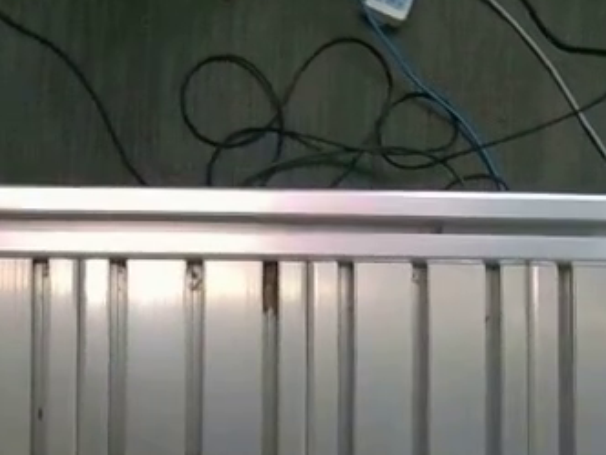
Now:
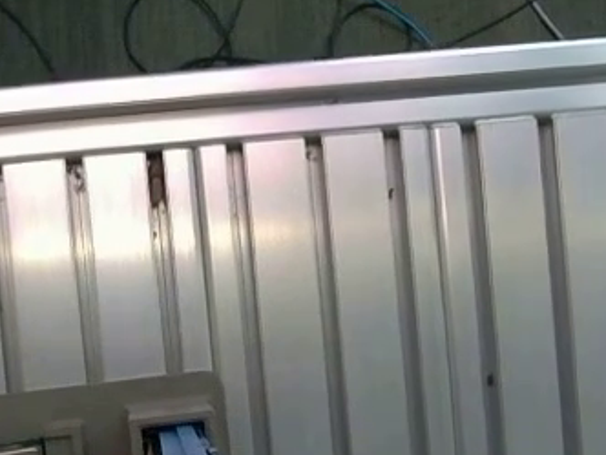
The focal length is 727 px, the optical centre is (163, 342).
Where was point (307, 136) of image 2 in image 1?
[414, 261]
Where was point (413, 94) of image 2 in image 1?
[514, 230]
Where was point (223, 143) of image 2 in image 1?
[336, 260]
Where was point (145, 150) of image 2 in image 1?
[262, 259]
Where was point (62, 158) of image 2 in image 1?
[184, 258]
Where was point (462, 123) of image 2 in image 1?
[559, 263]
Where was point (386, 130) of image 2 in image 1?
[487, 263]
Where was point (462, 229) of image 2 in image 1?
[551, 362]
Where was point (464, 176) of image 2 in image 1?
[556, 312]
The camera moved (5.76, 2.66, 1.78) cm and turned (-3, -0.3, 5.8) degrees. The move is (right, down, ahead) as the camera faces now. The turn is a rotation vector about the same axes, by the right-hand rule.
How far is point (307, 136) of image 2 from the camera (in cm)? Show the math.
In image 1: (414, 261)
Lens distortion: small
With the camera's turn undone = (414, 261) rotated by (3, 0.3, -5.8) degrees = (409, 197)
Disparity in x = 409 − 307 = 102 px
Pixels from centre = 409 − 163 = 246 px
Depth = (focal length × move right − pixels from centre × move ahead) / disparity = (727 × 5.76 − 246 × 1.78) / 102 = (4187.52 − 437.88) / 102 = 3749.64 / 102 = 36.8 cm
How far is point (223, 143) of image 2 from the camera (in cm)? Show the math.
In image 1: (336, 260)
Lens distortion: small
With the camera's turn undone = (336, 260) rotated by (3, 0.3, -5.8) degrees = (330, 204)
Disparity in x = 330 − 223 = 107 px
Pixels from centre = 330 − 163 = 167 px
Depth = (focal length × move right − pixels from centre × move ahead) / disparity = (727 × 5.76 − 167 × 1.78) / 107 = (4187.52 − 297.26) / 107 = 3890.26 / 107 = 36.4 cm
